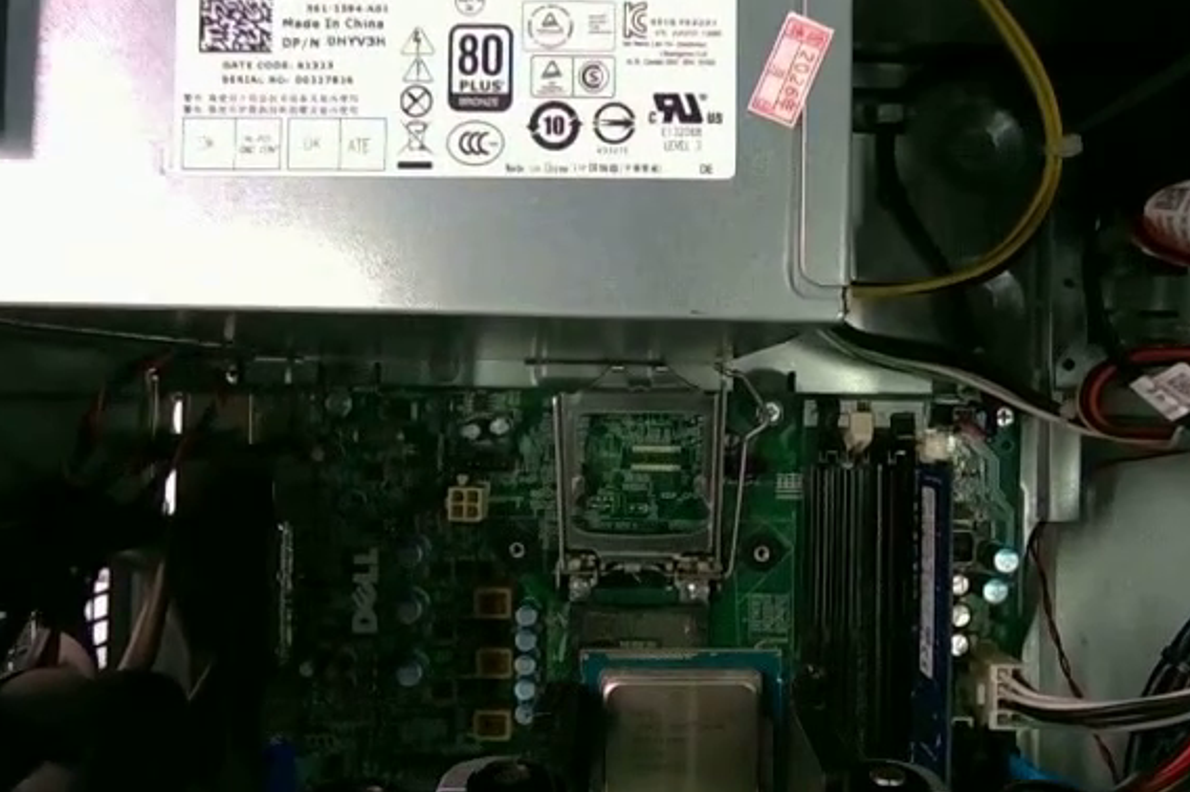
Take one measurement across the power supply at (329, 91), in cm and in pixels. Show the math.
True size ≈ 11.2 cm
Edge pixels: (39, 88), (852, 99)
Size in the image = √((852 - 39)² + (99 - 88)²) = 813 px
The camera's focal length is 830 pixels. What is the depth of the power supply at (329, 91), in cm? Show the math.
Distance from the camera = focal length · true size / size in the image = 830 · 11.2 / 813 = 11.4 cm
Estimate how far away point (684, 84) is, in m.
0.114
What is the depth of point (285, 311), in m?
0.117
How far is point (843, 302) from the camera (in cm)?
11.5
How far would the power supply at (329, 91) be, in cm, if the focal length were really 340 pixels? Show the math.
Distance from the camera = focal length · true size / size in the image = 340 · 11.2 / 813 = 4.7 cm
